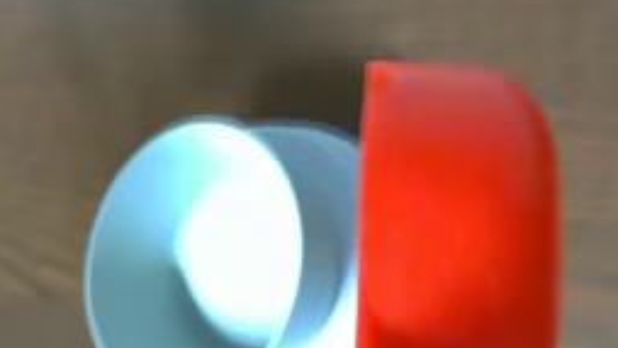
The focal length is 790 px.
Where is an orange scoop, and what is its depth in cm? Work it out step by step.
Position in the image: (458, 161)
Edges: (361, 249), (558, 253)
Apparent size = sqrt((558 - 361)^2 + (253 - 249)^2) = 197 px
Real size: about 2.8 cm
Distance = focal length * real size / apparent size = 790 * 2.8 / 197 = 11.2 cm
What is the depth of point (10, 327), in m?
0.514
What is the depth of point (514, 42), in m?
0.362
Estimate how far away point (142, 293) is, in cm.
37.4
